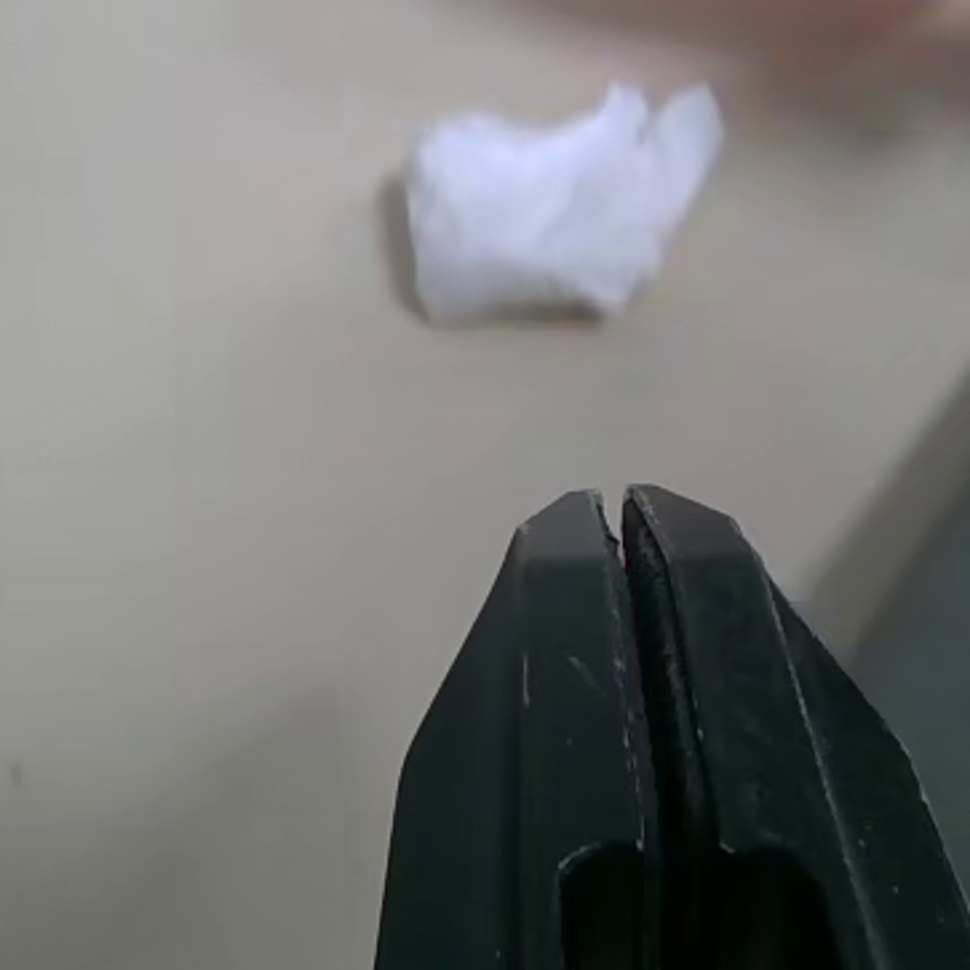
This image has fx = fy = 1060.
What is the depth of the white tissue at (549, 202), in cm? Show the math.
True span ≈ 7.2 cm
Edge pixels: (410, 207), (693, 197)
Span in pixels = √((693 - 410)² + (207 - 197)²) = 283 px
Depth = focal length · true span / span in pixels = 1060 · 7.2 / 283 = 27.0 cm
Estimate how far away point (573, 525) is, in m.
0.084
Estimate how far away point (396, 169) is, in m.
0.294
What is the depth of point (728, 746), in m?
0.063
